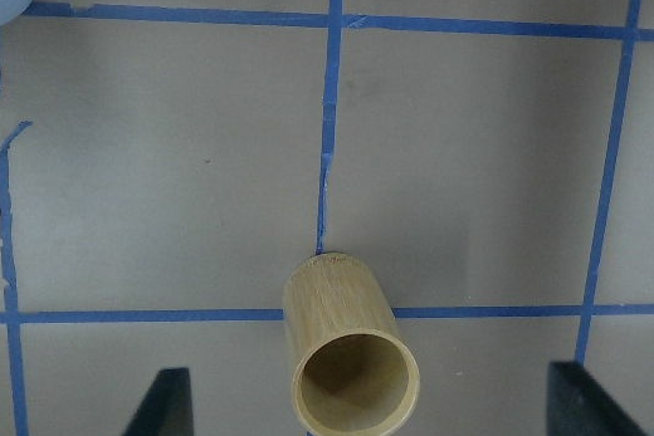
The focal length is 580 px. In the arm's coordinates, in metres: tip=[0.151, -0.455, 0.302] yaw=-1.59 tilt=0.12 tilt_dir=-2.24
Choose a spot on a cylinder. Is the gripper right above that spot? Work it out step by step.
Cylinder: pixel (354, 367)
Going straight down, the gripper lands at: (301, 177)
Offset right in the picture ≈ 0.033 m
Offset up in the picture ≈ -0.133 m
Picture right, in the arm's axes = (cos(yaw), sin(yaw)) = (cos(-1.59), sin(-1.59)) = (-0.019, -1.000)
Picture up, in the arm's axes = (-sin(yaw), cos(yaw)) = (1.000, -0.019)
Move = offset right × picture right + offset up × picture up = 0.033 × (-0.019, -1.000) + (-0.133) × (1.000, -0.019) = (-0.134, -0.030) m
Target = tip + move = (0.151, -0.455) + (-0.134, -0.030) = (0.017, -0.485) m
Length of the move = √((-0.134)² + (-0.030)²) = 0.137 m
Lined up (within 0.02 m)? 0.137 ≥ 0.02, so no
